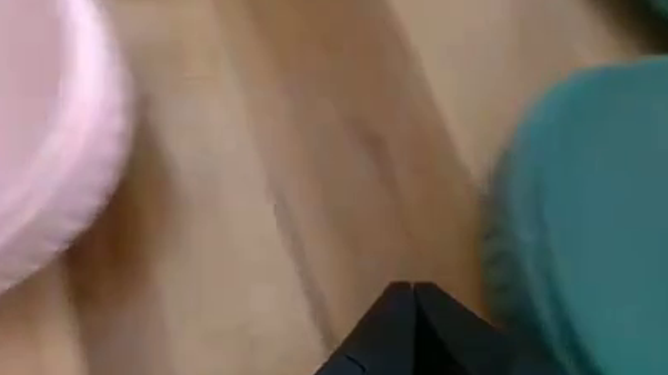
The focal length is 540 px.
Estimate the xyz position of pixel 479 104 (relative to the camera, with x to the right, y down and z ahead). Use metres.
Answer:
(0.036, -0.021, 0.135)

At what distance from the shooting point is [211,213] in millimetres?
119

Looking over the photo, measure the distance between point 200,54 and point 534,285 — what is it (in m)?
0.093

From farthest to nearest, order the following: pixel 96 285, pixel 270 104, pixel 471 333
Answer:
pixel 270 104, pixel 96 285, pixel 471 333

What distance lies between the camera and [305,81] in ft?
0.440

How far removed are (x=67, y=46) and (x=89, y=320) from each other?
0.052m

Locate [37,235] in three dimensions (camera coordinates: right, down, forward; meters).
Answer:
(-0.048, 0.008, 0.091)

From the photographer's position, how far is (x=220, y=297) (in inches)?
4.39

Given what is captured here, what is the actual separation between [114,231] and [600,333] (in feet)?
0.313

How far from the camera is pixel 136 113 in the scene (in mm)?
127

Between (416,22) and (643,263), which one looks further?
(416,22)

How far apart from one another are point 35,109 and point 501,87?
102 mm

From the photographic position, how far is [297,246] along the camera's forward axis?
0.117 meters

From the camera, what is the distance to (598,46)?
145 mm

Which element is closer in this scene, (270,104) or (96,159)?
(96,159)

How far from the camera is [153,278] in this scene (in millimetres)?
112

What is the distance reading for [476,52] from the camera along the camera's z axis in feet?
0.464

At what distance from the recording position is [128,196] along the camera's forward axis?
0.390 ft

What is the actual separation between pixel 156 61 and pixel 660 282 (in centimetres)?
11.8

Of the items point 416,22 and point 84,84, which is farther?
point 416,22

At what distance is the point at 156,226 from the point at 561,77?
106 mm

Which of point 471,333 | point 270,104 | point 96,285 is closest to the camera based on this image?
point 471,333

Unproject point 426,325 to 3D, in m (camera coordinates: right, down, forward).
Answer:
(0.015, 0.022, 0.085)
